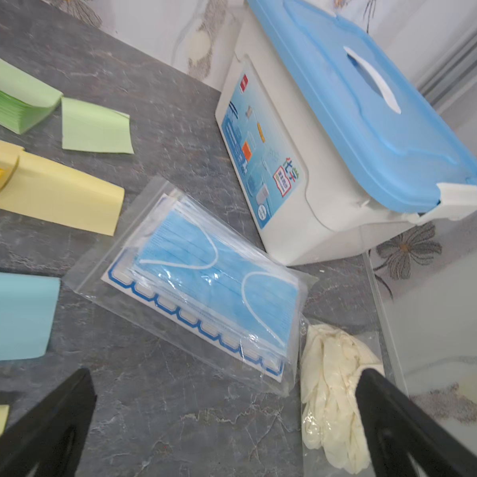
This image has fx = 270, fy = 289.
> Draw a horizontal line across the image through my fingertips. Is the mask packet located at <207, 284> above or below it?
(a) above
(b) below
(a)
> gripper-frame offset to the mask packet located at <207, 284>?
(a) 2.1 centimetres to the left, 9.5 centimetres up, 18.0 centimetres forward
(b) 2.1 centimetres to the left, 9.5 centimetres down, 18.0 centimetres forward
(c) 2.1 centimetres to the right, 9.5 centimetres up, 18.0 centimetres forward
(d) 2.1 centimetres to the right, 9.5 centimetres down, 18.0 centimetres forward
(b)
